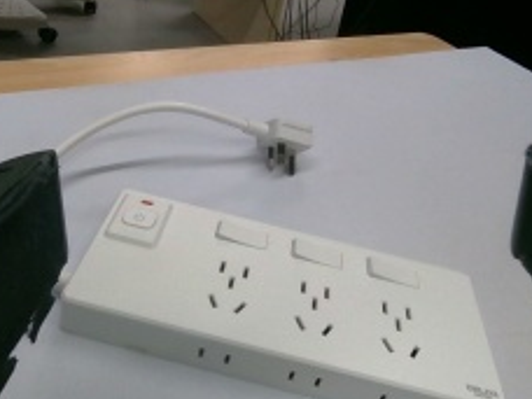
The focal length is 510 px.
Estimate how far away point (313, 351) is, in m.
0.238
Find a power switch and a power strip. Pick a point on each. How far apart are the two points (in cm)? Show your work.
Power switch: pixel (141, 215), depth: about 28.6 cm
Power strip: pixel (320, 318), depth: about 25.4 cm
Offset in the image plane: about 10.7 cm
Depth offset = 28.6 - 25.4 = 3.2 cm
Distance = sqrt(offset in the image plane^2 + depth offset^2) = sqrt(10.7^2 + 3.2^2) = 11.2 cm
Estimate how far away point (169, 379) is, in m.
0.239
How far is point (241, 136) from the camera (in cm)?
42.3
